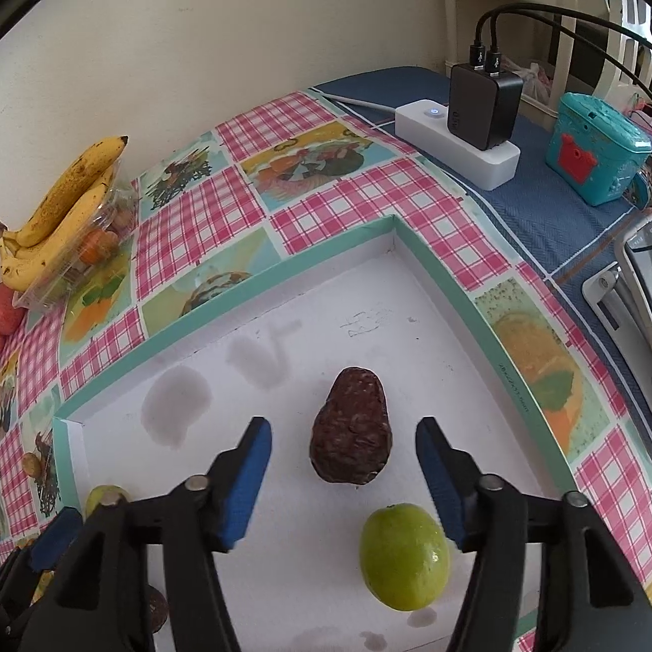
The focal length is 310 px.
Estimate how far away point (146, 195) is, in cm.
28.1
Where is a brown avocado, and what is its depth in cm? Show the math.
Pixel: (351, 433)
Opposite edges: (314, 420), (391, 431)
Apparent size = sqrt((391 - 314)**2 + (431 - 420)**2) = 78 px
Physical size ~ 3.4 cm
Distance from the camera = focal length * physical size / apparent size = 310 * 3.4 / 78 = 13.5 cm
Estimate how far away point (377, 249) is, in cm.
18.1
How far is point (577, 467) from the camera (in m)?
0.125
